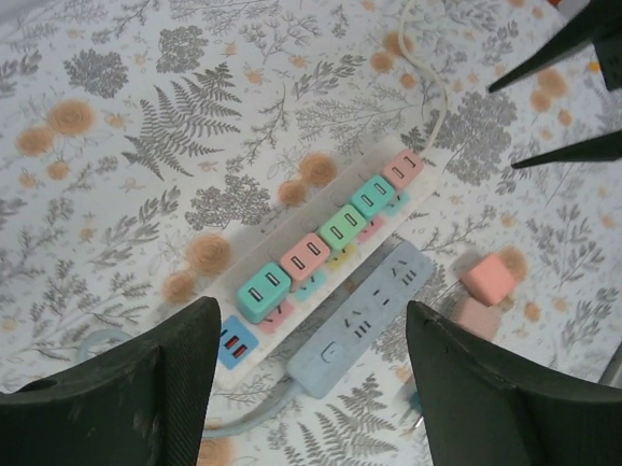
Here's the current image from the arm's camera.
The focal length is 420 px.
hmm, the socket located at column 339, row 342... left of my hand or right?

right

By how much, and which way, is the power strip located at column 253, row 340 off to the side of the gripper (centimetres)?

left 4.9 centimeters

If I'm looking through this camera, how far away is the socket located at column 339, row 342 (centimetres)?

around 37.5 centimeters

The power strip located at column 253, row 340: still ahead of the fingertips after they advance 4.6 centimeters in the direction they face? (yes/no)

yes

